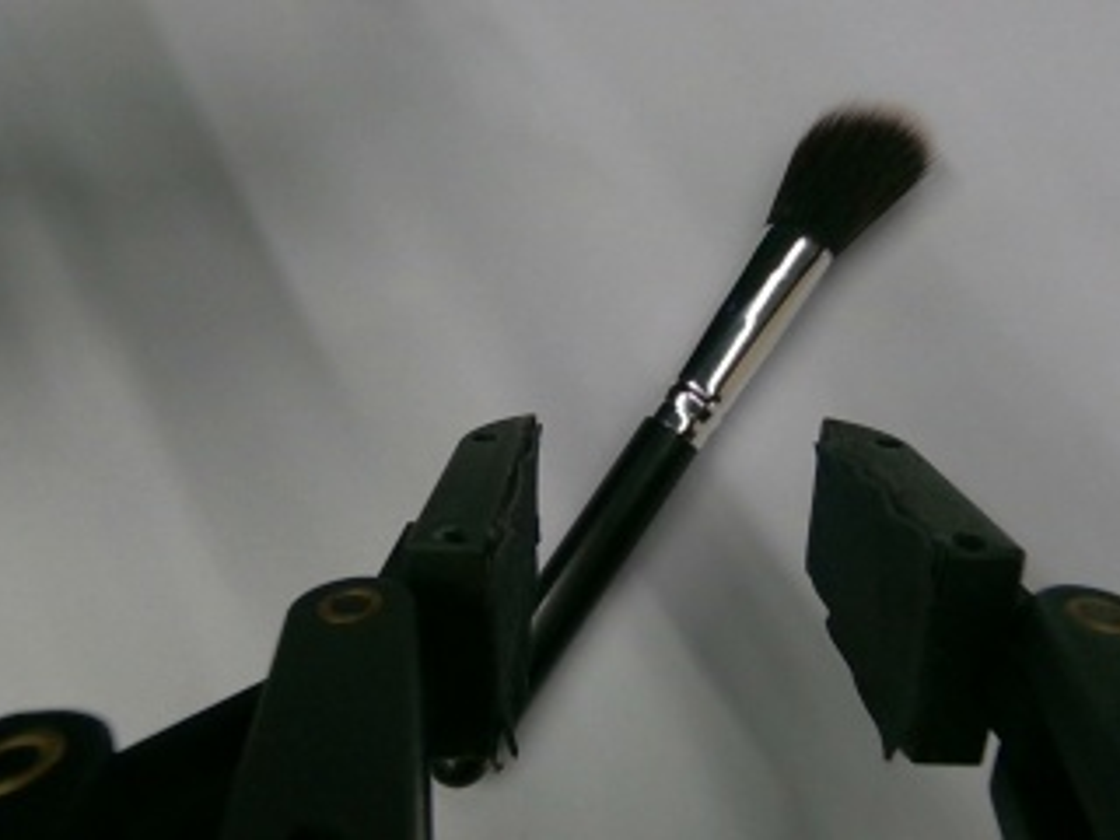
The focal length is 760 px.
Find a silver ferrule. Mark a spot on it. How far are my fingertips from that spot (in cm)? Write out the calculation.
Where the fingertips would meet: pixel (660, 478), depth ≈ 11.2 cm
Silver ferrule: pixel (789, 260), depth ≈ 14.8 cm
Ahead = object depth − fingertip depth = 14.8 − 11.2 = 3.6 cm
Right of the fingertips ≈ 2.8 cm
Down from the fingertips ≈ -4.0 cm
Straight-line distance = √(ahead² + right² + down²) = √(3.6² + 2.8² + (-4.0)²) = 6.1 cm
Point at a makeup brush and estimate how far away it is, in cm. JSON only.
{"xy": [855, 166], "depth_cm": 15.0}
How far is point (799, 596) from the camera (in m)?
0.136
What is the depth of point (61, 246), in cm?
18.1
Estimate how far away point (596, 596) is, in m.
0.140
